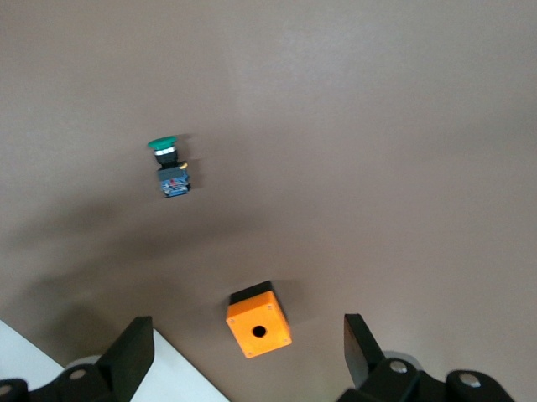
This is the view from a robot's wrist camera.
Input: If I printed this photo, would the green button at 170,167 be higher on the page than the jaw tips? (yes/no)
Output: Yes.
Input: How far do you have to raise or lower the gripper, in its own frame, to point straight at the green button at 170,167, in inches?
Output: Go 3.0 inches up.
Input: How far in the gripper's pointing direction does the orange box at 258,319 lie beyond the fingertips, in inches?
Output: It's 11.3 inches.
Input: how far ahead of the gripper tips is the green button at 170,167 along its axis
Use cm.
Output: It's 28.2 centimeters.
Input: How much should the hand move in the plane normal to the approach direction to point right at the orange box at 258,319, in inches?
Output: It's 0.1 inches left and 5.6 inches down.
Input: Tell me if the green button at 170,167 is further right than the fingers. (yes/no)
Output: no
